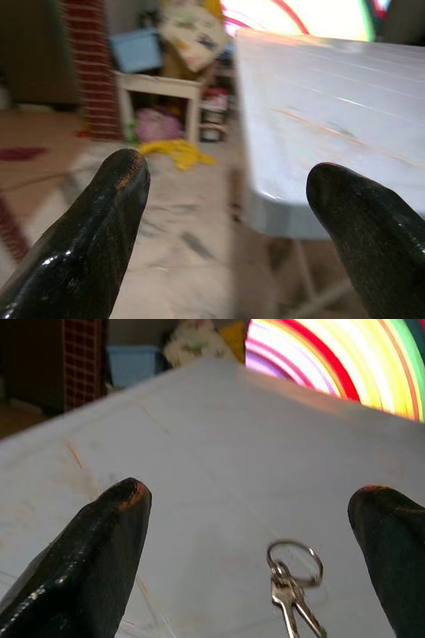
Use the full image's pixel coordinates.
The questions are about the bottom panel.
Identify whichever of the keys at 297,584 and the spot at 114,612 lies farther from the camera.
Looks like the keys at 297,584.

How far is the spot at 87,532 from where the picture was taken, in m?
Depth: 0.068 m.

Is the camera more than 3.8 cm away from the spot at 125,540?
Yes

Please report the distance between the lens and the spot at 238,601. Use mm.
It's roughly 179 mm from the lens.

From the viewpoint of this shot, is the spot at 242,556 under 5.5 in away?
No

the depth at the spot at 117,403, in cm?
Looks like 37.9 cm.

